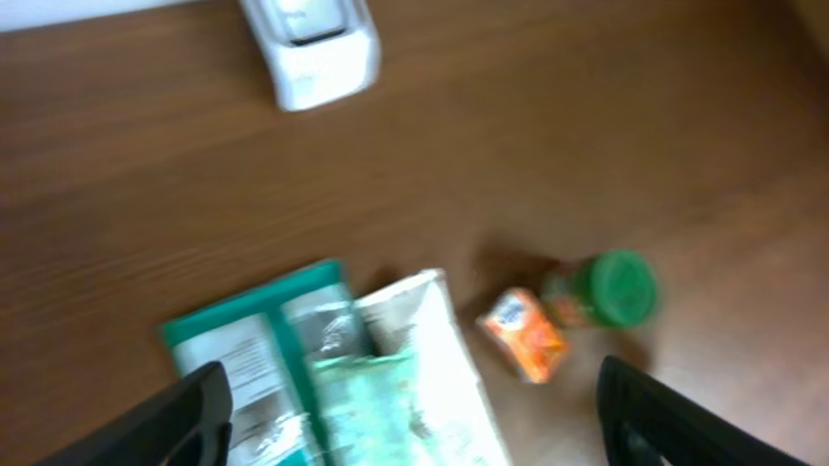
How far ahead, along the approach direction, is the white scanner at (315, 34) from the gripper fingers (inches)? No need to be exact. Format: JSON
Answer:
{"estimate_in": 13}
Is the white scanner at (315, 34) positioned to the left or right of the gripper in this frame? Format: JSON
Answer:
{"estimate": "left"}
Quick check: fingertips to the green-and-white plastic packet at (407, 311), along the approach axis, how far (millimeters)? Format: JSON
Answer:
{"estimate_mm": 218}
